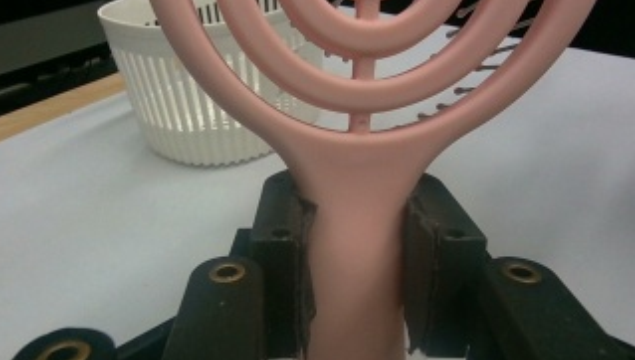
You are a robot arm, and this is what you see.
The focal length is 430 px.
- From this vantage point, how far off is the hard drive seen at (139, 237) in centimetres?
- Not in the image
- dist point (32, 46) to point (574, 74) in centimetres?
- 174.4cm
